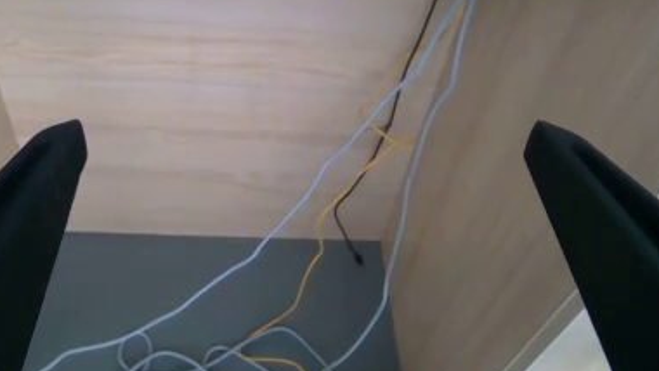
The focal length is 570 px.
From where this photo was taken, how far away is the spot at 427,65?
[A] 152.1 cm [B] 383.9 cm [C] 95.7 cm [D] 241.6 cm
C
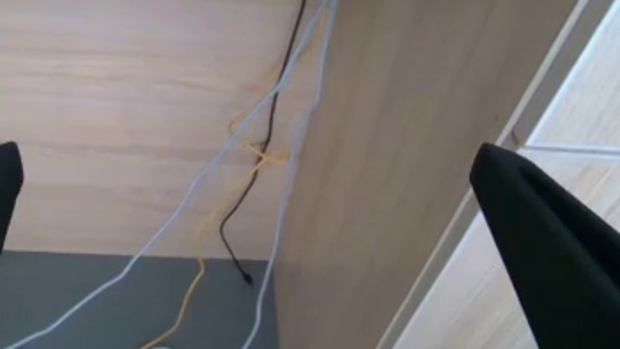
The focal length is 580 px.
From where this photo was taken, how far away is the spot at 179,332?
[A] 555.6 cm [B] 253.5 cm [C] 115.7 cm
C
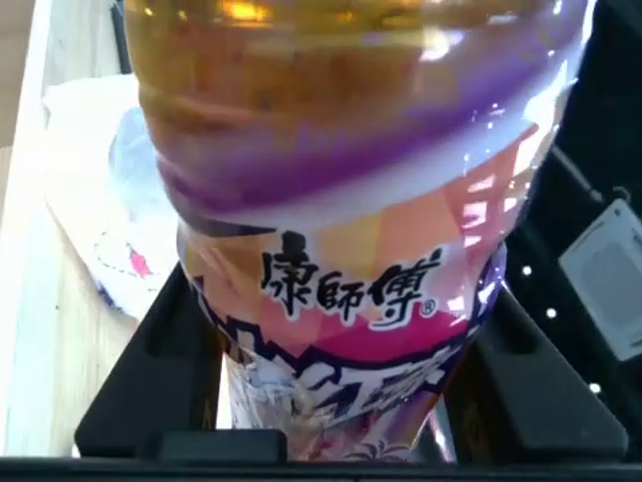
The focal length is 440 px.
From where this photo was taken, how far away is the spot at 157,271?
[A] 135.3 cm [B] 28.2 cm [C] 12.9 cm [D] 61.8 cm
D
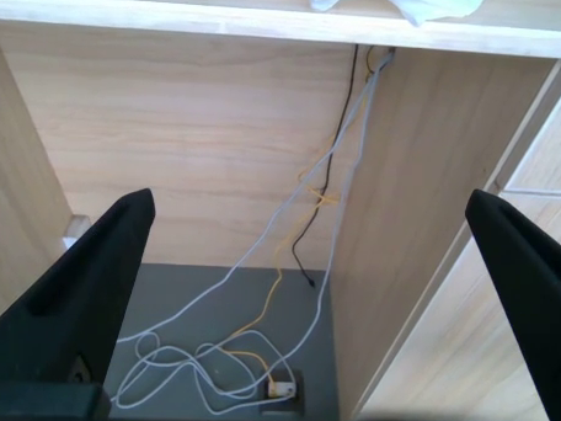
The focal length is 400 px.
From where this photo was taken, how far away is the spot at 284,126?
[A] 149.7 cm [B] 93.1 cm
B
